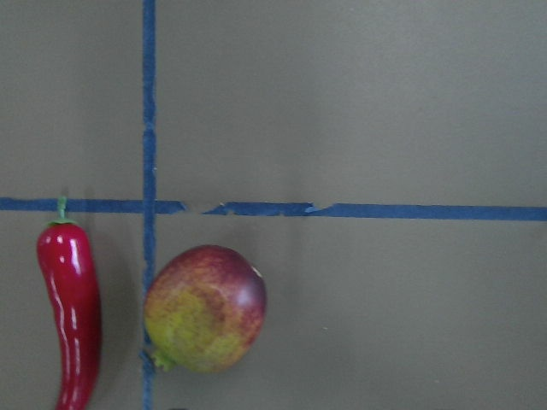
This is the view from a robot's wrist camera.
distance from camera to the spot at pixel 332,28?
Around 29 cm.
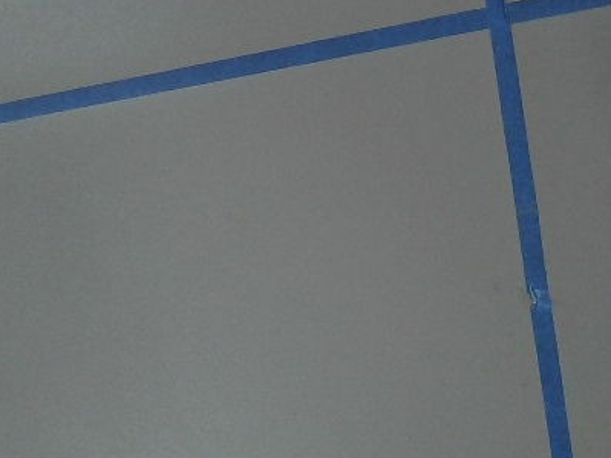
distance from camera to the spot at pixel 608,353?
Around 34 cm.
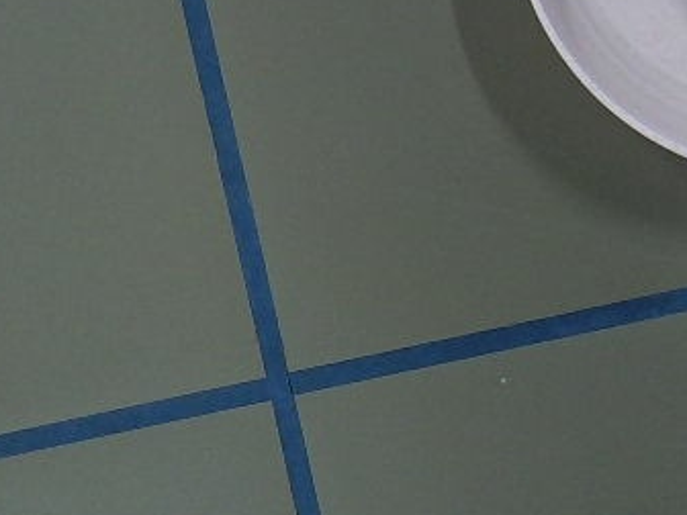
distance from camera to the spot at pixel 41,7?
Around 40 cm.
